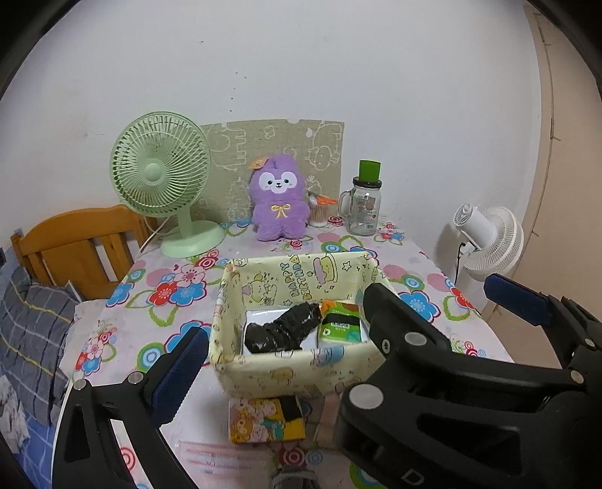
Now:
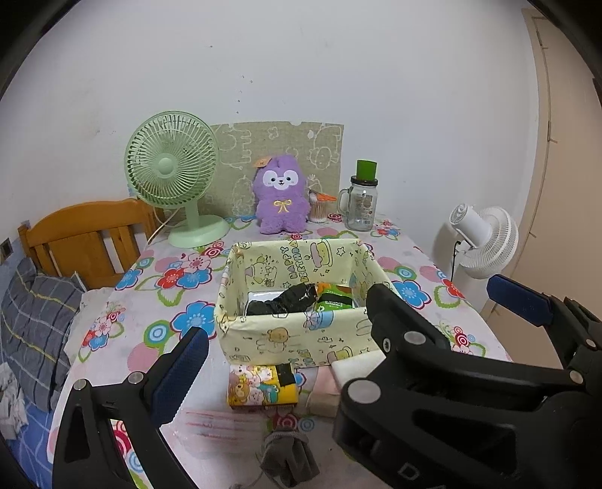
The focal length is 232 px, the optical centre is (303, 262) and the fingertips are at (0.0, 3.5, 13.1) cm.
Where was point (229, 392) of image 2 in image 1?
[231, 428]
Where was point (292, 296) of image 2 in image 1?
[295, 319]
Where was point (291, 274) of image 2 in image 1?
[292, 292]
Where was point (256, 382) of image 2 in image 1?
[259, 417]
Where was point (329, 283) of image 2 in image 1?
[334, 301]
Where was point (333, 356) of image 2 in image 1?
[341, 386]
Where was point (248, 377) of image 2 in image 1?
[251, 411]
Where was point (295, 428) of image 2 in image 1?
[303, 463]
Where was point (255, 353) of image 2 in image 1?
[257, 389]
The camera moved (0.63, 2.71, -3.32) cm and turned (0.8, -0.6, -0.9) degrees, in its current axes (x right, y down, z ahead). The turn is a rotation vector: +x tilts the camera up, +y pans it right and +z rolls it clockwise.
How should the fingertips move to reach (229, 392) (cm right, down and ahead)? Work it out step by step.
Same point in image 1: (231, 428)
Lens distortion: too large to triangulate
Depth ≈ 20.6 cm
Right of the camera ≈ -7.7 cm
Down from the camera ≈ 13.5 cm
From the fingertips = (right, down, depth) − fingertips = (-7.7, 13.5, 20.6) − (0.0, 3.5, 13.1) = (-7.7, 10.0, 7.5) cm
Between the fingers? no
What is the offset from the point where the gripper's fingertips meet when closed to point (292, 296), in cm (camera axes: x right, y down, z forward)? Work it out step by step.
Same point in image 1: (295, 319)
Lens distortion: small
Corrected for the turn = (295, 319) rotated by (-0.8, 0.6, 0.9) degrees = (296, 322)
Shift in y = 322 − 296 = 26 px
Pixels from centre = 322 − 262 = 60 px
Depth = (focal length × move down − pixels from centre × move ahead) ÷ shift = (232 × 2.71 − 60 × (-3.32)) ÷ 26 = (628.72 − (-199.2)) ÷ 26 = 827.92 ÷ 26 = 31.8 cm
Right of the camera = (x − centre x) × depth ÷ focal length = (292 − 303) × 31.8 ÷ 232 = -1.5 cm
Down from the camera = (y − centre y) × depth ÷ focal length = (296 − 262) × 31.8 ÷ 232 = 4.7 cm
From the fingertips = (right, down, depth) − fingertips = (-1.5, 4.7, 31.8) − (0.0, 3.5, 13.1) = (-1.5, 1.2, 18.7) cm
Between the fingers? no
